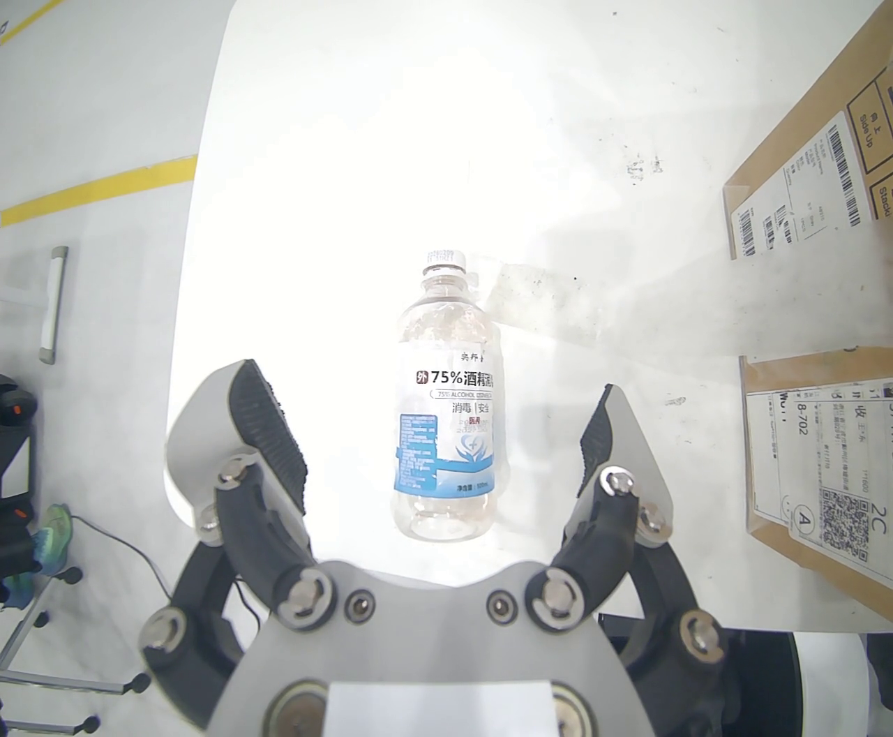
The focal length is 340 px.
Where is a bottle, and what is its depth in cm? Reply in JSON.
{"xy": [444, 479], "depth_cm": 18.4}
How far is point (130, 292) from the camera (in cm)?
112.4
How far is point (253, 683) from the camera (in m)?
0.053
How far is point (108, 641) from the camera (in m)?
1.090
